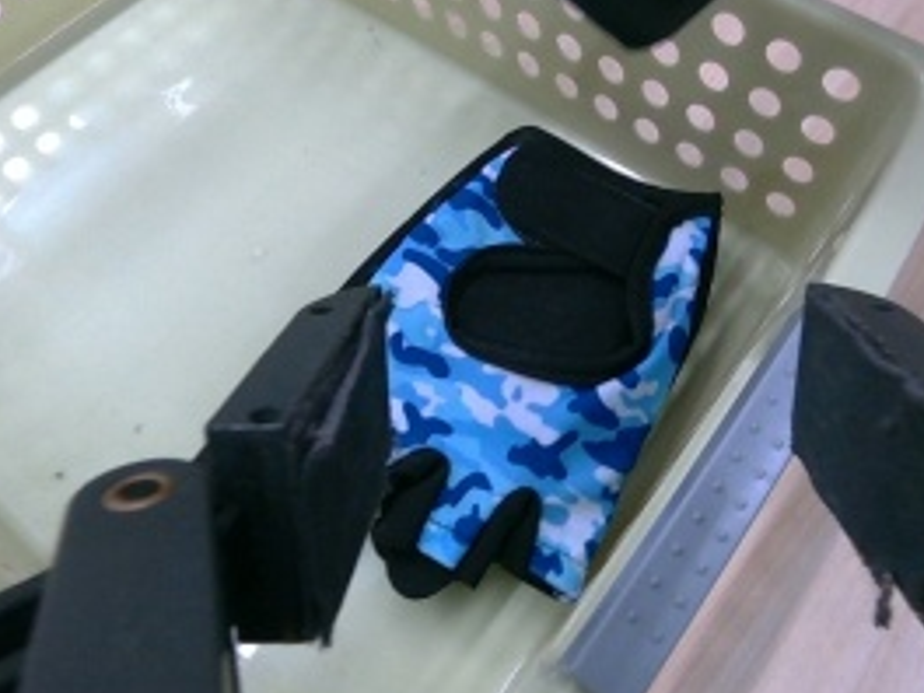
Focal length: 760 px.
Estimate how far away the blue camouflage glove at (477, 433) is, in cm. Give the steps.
Physical span ≈ 12.1 cm
Edges: (418, 595), (579, 155)
Apparent span = √((579 − 418)² + (595 − 155)²) = 469 px
Depth = focal length × physical span ÷ apparent span = 760 × 12.1 ÷ 469 = 19.6 cm
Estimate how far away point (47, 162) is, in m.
0.25
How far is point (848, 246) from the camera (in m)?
0.14
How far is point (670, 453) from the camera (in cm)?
20.1
